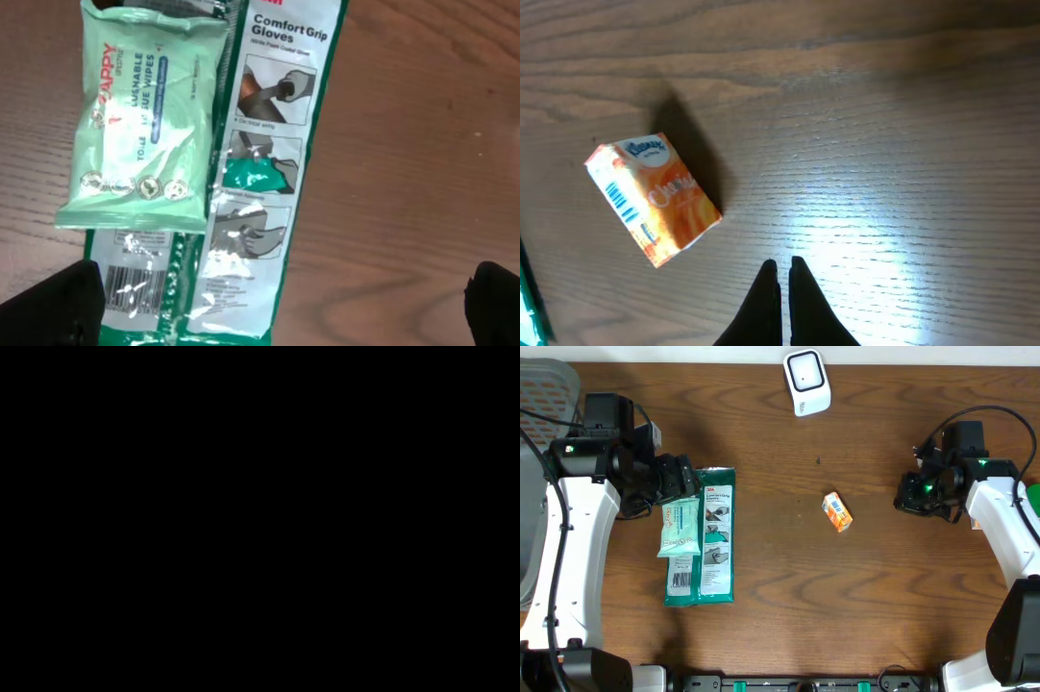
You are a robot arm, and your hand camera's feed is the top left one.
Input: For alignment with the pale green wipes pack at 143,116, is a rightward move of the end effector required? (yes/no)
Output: No
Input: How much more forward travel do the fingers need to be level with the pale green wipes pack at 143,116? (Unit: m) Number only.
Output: 0.141
